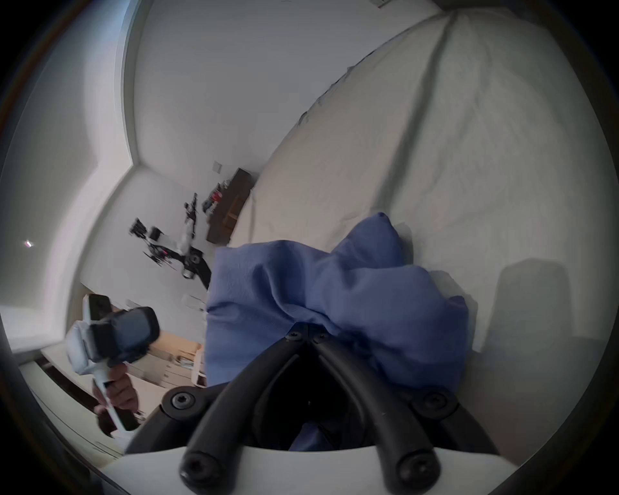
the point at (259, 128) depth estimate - 1.34 meters
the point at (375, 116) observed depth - 0.18 meters
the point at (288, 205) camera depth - 0.31 meters
